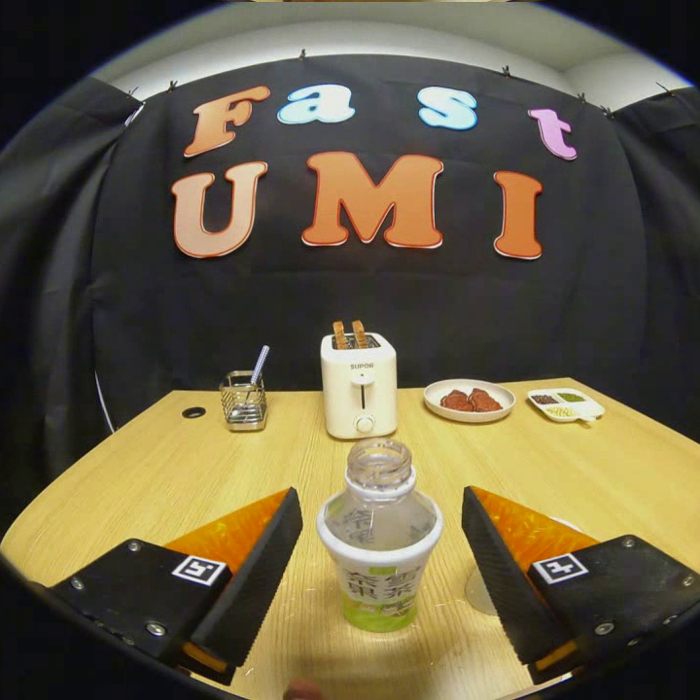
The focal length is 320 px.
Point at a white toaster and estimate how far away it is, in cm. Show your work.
Pixel: (360, 367)
Opposite edges: (323, 388), (396, 383)
Span in pixels = sqrt((396 - 323)**2 + (388 - 383)**2) = 73 px
Actual span ~ 10.8 cm
Depth = focal length * actual span / span in pixels = 320 * 10.8 / 73 = 47.3 cm
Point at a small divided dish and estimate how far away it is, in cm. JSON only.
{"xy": [563, 404], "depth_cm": 59.2}
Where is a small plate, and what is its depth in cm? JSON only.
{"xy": [468, 416], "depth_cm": 54.3}
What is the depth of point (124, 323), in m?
0.655
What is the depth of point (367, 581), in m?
0.135
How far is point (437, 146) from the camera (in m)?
0.642
